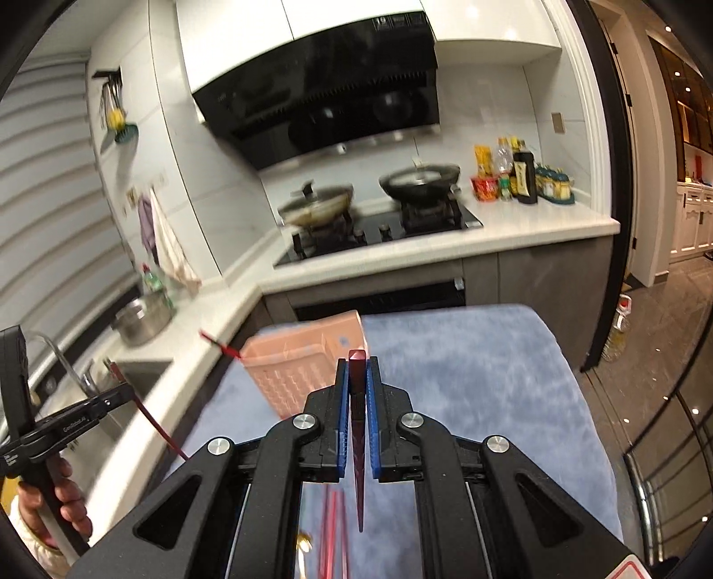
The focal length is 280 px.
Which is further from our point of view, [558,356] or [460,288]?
[460,288]

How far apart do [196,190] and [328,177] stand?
655 millimetres

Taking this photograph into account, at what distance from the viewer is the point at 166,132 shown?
640 mm

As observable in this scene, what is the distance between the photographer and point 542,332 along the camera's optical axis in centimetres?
43.7

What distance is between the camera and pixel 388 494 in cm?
28.3

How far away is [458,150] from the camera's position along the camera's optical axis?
1112 mm

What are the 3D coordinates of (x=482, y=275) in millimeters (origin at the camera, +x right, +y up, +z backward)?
(397, 75, -821)

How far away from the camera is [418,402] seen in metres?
0.399

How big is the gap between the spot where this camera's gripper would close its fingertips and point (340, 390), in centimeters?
3.5

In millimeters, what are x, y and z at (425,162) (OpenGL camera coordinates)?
(318, 645, -1164)

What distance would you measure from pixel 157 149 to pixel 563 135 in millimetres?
1598

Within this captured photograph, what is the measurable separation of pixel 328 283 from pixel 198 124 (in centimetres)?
84.5

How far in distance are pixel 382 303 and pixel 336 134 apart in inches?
30.19

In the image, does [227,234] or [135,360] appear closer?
[135,360]

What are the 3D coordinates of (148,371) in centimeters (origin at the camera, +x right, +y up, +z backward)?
(-61.5, -21.2, -61.5)

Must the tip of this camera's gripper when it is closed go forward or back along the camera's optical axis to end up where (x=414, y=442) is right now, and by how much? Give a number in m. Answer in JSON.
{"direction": "back", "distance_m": 0.061}

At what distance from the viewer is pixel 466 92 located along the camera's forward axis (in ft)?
3.106

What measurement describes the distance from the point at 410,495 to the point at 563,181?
1183 millimetres

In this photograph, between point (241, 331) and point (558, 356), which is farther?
point (241, 331)

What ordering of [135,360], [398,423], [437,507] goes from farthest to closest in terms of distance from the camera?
[135,360]
[398,423]
[437,507]

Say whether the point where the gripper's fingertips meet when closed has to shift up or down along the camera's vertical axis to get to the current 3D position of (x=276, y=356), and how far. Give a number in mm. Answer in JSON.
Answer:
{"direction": "down", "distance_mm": 42}

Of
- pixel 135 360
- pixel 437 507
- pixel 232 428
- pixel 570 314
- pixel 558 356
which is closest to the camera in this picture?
pixel 437 507

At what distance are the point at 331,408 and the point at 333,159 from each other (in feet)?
4.361

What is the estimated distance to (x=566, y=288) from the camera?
0.795 metres

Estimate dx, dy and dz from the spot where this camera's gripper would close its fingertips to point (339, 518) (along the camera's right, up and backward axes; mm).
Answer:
(-25, -241, -139)

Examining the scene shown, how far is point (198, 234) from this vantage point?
840 mm

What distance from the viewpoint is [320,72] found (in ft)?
2.353
